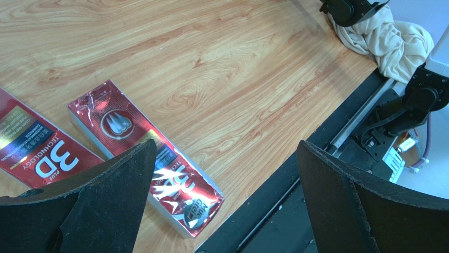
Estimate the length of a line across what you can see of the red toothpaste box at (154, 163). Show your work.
Real span ≈ 19.3 cm
Edge pixels: (87, 92), (209, 221)
Apparent span = √((209 − 87)² + (221 − 92)²) = 178 px
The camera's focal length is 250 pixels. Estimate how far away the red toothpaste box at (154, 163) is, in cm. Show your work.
Distance = focal length × real span / apparent span = 250 × 19.3 / 178 = 27.1 cm
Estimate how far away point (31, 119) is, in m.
0.246
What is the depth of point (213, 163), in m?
0.341
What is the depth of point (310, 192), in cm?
12.6
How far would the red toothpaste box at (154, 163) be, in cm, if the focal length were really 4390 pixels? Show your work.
Distance = focal length × real span / apparent span = 4390 × 19.3 / 178 = 476.0 cm
